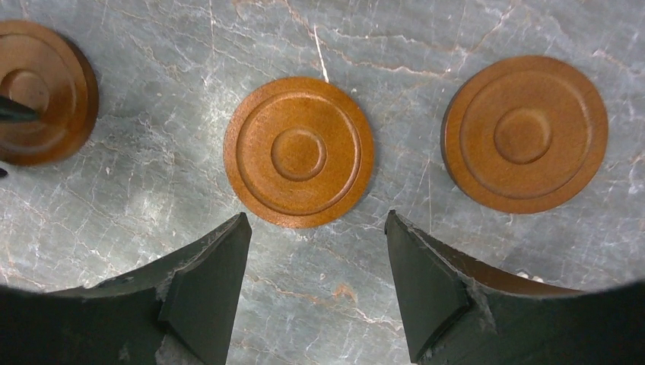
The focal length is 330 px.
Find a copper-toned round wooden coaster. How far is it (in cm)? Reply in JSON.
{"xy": [527, 127], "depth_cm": 23.1}
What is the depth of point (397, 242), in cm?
12.9
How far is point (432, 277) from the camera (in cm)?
8.9
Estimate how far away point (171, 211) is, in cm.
26.1
